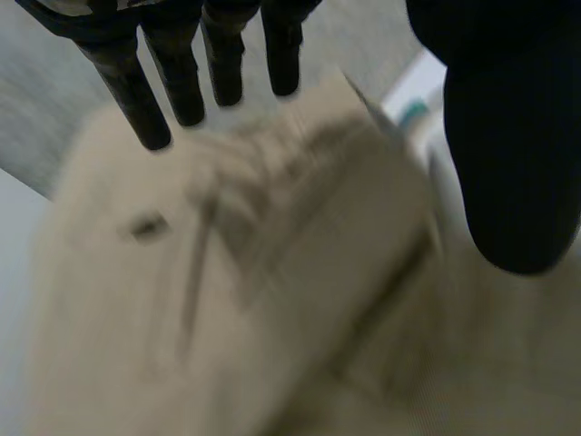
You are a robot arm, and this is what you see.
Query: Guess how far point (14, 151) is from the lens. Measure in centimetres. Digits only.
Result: 44.0
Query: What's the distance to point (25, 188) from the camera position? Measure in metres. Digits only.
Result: 0.430
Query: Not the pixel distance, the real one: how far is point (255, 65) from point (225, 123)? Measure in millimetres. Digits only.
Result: 90
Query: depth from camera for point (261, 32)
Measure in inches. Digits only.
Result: 19.1
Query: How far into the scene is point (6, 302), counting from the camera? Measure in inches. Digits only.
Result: 14.6
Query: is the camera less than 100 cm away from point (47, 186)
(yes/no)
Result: yes
